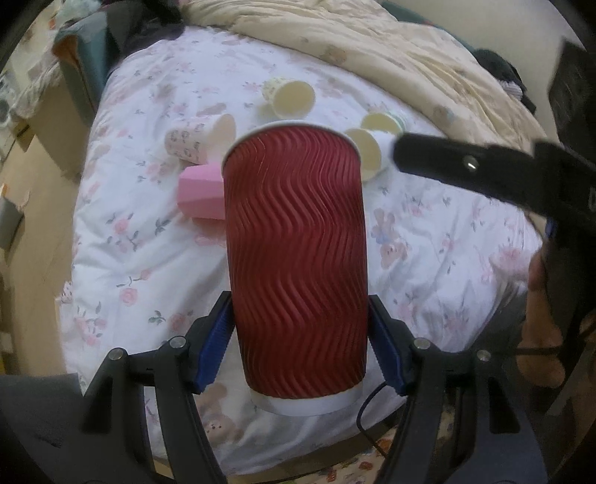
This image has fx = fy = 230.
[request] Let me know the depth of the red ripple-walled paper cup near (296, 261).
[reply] 85 mm
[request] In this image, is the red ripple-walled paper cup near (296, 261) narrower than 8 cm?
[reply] yes
